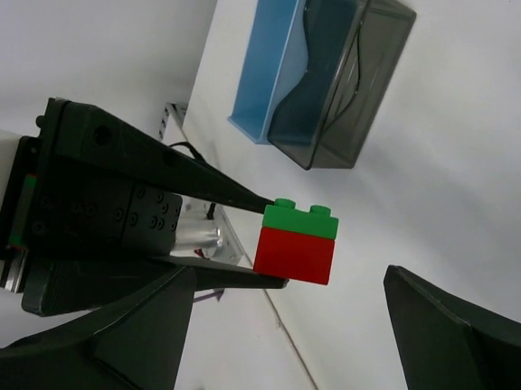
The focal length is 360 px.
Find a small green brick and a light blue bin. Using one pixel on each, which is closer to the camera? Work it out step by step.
Small green brick: at (282, 216), depth ≈ 15.5 cm
Light blue bin: at (282, 71), depth ≈ 35.3 cm
Compare the depths: 15.5 < 35.3
Closer to the camera: small green brick
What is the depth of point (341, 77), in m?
0.38
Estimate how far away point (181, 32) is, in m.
0.69
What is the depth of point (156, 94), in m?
0.76
